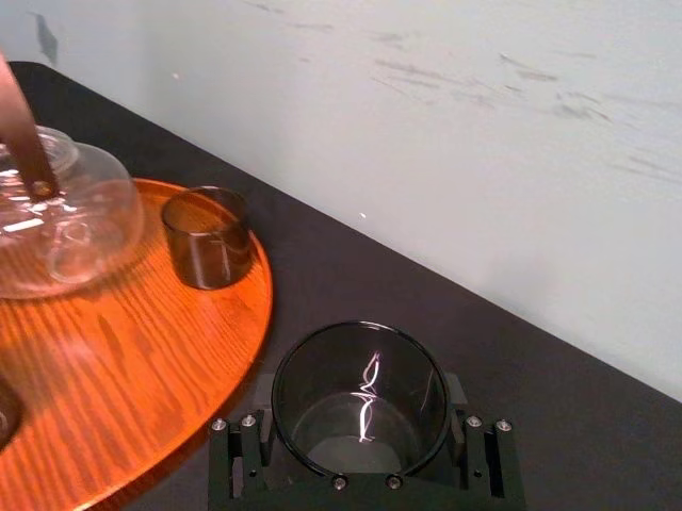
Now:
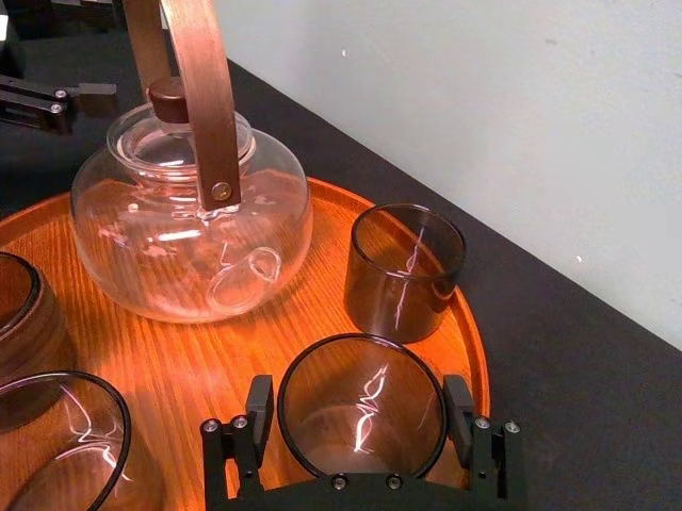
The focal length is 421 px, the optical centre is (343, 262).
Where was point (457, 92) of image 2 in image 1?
[260, 100]
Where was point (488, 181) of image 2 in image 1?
[296, 167]
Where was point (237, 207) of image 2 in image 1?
[61, 199]
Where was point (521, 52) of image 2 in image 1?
[292, 68]
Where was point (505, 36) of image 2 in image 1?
[279, 57]
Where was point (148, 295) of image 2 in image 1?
[4, 279]
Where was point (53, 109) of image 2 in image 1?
out of view
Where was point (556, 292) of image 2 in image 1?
[347, 241]
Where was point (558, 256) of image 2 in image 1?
[352, 216]
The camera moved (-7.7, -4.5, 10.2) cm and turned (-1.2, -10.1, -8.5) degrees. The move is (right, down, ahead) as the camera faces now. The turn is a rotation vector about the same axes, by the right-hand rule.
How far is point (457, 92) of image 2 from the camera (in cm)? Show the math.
Match in image 1: (260, 100)
Lens distortion: small
Corrected for the turn = (260, 100) rotated by (1.2, 10.1, 8.5) degrees = (360, 87)
Disparity in x = 360 - 457 = -97 px
Pixels from centre = 360 - 343 = 17 px
Depth = (focal length × move right - pixels from centre × move ahead) / disparity = (421 × (-7.7) - 17 × 10.2) / (-97) = (-3241.7 - 173.4) / (-97) = -3415.1 / (-97) = 35.2 cm
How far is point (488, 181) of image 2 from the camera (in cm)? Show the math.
Match in image 1: (296, 167)
Lens distortion: small
Corrected for the turn = (296, 167) rotated by (1.2, 10.1, 8.5) degrees = (385, 157)
Disparity in x = 385 - 488 = -103 px
Pixels from centre = 385 - 343 = 42 px
Depth = (focal length × move right - pixels from centre × move ahead) / disparity = (421 × (-7.7) - 42 × 10.2) / (-103) = (-3241.7 - 428.4) / (-103) = -3670.1 / (-103) = 35.6 cm
